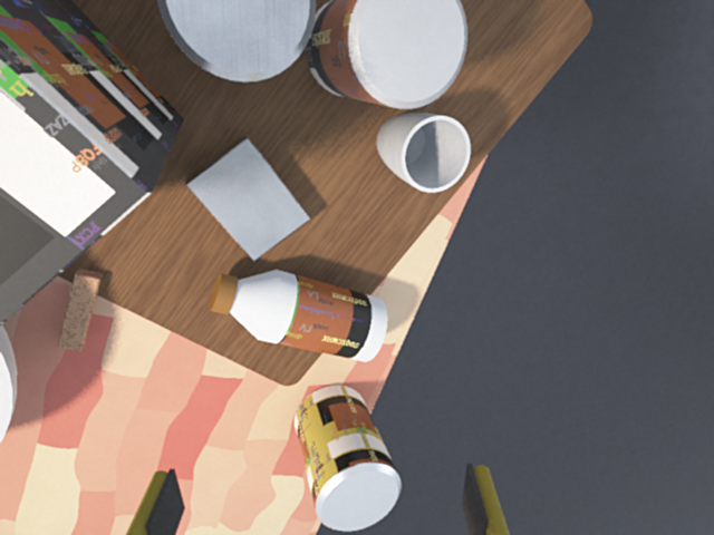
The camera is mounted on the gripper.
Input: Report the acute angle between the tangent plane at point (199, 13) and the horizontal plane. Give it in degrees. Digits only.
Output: 0
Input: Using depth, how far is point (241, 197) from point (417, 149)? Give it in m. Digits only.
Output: 0.149
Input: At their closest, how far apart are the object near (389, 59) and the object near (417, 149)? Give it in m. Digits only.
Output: 0.022
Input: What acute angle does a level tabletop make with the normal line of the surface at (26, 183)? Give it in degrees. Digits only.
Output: 90
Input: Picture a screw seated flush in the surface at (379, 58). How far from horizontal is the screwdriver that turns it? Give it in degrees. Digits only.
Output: 90
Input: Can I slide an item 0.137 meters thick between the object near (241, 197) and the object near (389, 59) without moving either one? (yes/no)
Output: no
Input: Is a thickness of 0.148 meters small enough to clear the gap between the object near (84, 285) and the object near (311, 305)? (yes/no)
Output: no
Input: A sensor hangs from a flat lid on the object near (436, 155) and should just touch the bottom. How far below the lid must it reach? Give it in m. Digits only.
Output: 0.062
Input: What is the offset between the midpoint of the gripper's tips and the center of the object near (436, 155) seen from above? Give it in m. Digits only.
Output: 0.137
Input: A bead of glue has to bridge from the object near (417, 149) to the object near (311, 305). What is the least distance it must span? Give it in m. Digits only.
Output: 0.104
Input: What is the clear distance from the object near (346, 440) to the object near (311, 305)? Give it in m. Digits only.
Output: 0.052
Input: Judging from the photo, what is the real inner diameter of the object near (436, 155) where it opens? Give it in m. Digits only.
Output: 0.047
